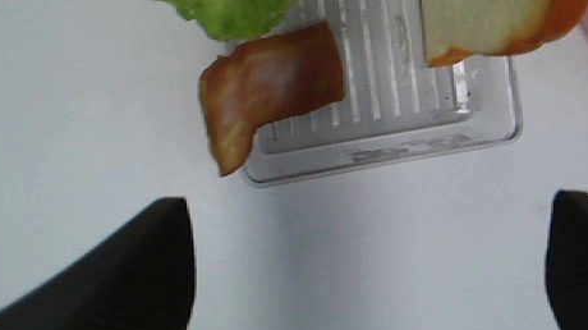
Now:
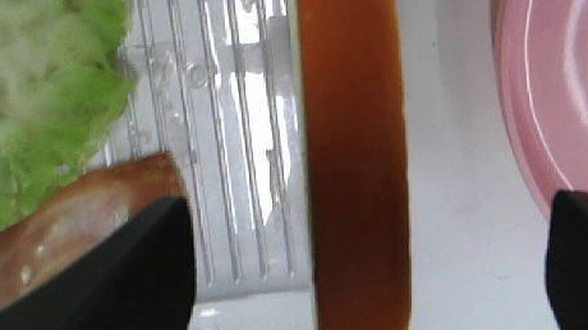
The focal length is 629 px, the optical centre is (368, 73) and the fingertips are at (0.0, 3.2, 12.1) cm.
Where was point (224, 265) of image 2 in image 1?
[367, 107]
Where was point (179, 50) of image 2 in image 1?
out of view
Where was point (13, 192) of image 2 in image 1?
[250, 20]
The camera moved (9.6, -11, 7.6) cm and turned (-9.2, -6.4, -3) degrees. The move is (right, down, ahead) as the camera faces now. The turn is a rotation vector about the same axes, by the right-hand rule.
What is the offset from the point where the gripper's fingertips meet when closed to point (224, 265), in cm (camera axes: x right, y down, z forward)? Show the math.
In image 1: (367, 107)
Lens distortion: small
Corrected for the turn = (367, 107) rotated by (9.2, 6.4, 3) degrees = (439, 7)
Parallax in y = 7 − 265 = -258 px
Pixels from centre = 7 − 73 = -66 px
Depth = (focal length × move down − pixels from centre × move ahead) / parallax = (629 × (-11) − (-66) × 7.6) / (-258) = (-6919 − (-501.6)) / (-258) = -6417.4 / (-258) = 24.9 cm
Right of the camera = (x − centre x) × depth / focal length = (224 − 368) × 24.9 / 629 = -5.7 cm
Down from the camera = (y − centre y) × depth / focal length = (265 − 73) × 24.9 / 629 = 7.6 cm
From the fingertips = (right, down, depth) − fingertips = (-5.7, 7.6, 24.9) − (0.0, 3.2, 12.1) = (-5.7, 4.4, 12.8) cm
If I closed now, would that point be between the fingertips? no
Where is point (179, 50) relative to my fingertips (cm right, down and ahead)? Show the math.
In image 1: out of view, so can't triangulate
Depth by eye ≈ 24.3 cm
Right of the camera = (x − centre x) × depth / focal length = (179 − 368) × 24.3 / 629 = -7.3 cm
Down from the camera = (y − centre y) × depth / focal length = (50 − 73) × 24.3 / 629 = -0.9 cm
From the fingertips = (right, down, depth) − fingertips = (-7.3, -0.9, 24.3) − (0.0, 3.2, 12.1) = (-7.3, -4.1, 12.2) cm
If I closed now, would that point be between the fingertips? no
